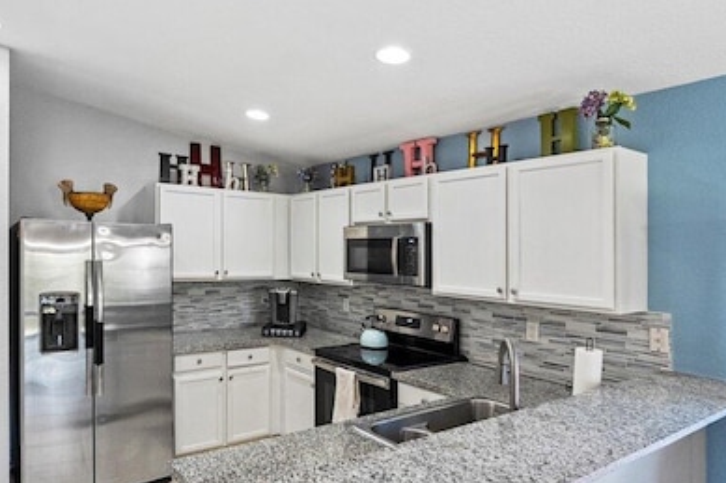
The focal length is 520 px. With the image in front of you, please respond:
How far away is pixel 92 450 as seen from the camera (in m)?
2.97

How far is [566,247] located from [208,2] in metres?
2.00

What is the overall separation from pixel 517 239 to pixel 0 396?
3022mm

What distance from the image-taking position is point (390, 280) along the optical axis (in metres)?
3.45

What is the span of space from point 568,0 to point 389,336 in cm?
251

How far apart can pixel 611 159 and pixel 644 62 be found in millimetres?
416

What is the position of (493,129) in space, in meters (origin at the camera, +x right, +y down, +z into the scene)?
(0.76, -0.67, 3.27)

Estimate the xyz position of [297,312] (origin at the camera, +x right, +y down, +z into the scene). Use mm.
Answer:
(-622, 651, 4686)

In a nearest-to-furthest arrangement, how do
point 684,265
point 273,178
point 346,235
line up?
point 684,265, point 346,235, point 273,178

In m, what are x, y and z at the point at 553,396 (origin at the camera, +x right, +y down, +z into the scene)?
(0.94, 0.78, 2.76)

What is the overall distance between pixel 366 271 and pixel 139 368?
1.65 metres

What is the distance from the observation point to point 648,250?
2680 mm

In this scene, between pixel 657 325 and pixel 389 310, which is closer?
pixel 657 325

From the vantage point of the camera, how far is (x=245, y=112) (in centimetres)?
348

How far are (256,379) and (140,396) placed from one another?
987mm

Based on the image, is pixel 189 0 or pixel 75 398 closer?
pixel 189 0

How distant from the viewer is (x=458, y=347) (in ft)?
11.3

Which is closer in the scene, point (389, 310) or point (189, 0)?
point (189, 0)

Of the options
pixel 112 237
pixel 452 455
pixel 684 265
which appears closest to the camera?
pixel 452 455

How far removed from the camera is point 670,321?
2.61m

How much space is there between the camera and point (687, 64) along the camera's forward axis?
240cm

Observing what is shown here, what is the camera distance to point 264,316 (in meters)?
4.71

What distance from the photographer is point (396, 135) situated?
3646mm
